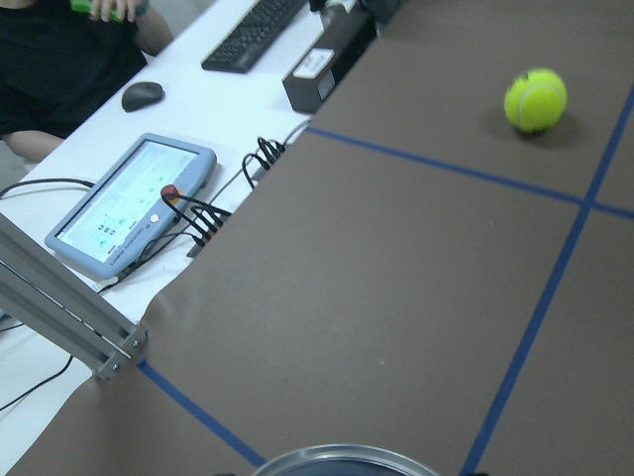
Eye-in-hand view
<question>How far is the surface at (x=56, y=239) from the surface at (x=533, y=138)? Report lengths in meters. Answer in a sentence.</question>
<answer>The distance from the surface at (x=56, y=239) to the surface at (x=533, y=138) is 0.80 meters.</answer>
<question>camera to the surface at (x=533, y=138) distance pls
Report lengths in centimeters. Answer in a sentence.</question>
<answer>The surface at (x=533, y=138) is at a depth of 58 centimeters.</answer>
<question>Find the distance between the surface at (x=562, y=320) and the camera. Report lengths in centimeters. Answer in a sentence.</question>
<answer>The distance from the camera to the surface at (x=562, y=320) is 43 centimeters.</answer>
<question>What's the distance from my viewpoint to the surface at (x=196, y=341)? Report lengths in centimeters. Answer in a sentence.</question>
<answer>From the viewpoint of this photo, the surface at (x=196, y=341) is 53 centimeters away.</answer>
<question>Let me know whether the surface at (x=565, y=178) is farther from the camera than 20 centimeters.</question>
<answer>Yep.</answer>
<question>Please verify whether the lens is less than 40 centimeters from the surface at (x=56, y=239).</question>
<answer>Nope.</answer>
